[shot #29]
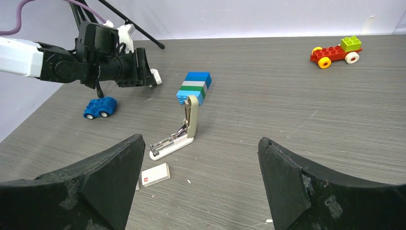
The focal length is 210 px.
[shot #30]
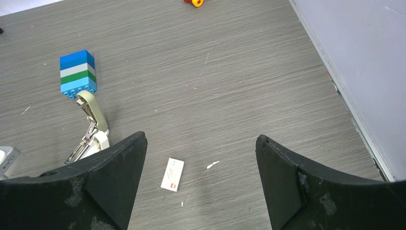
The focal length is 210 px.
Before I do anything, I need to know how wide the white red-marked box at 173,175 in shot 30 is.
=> approx. 3.0 cm
